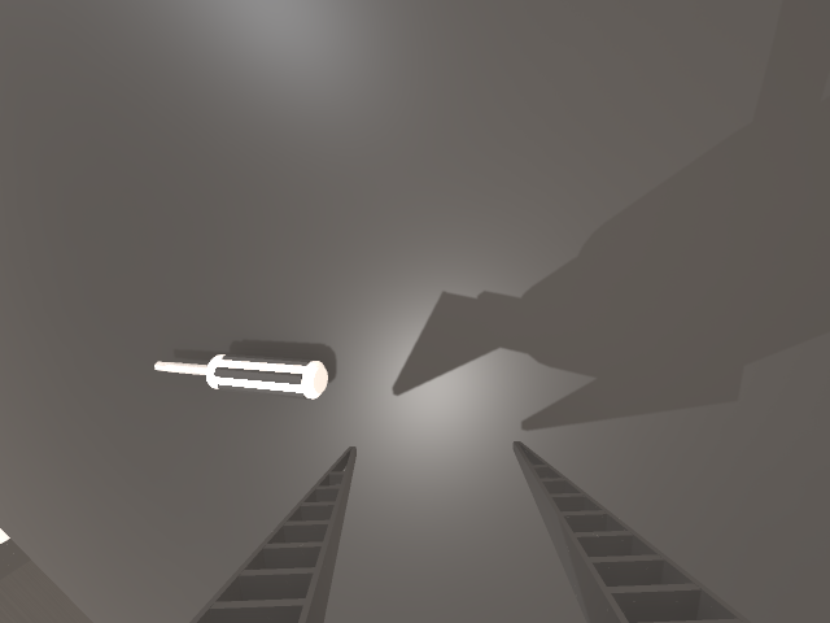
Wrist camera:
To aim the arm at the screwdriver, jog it 91 mm left and 23 mm up.
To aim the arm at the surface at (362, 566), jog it 41 mm left and 106 mm down.
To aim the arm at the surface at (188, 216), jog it 139 mm left and 106 mm up.
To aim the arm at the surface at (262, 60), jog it 82 mm left and 179 mm up.
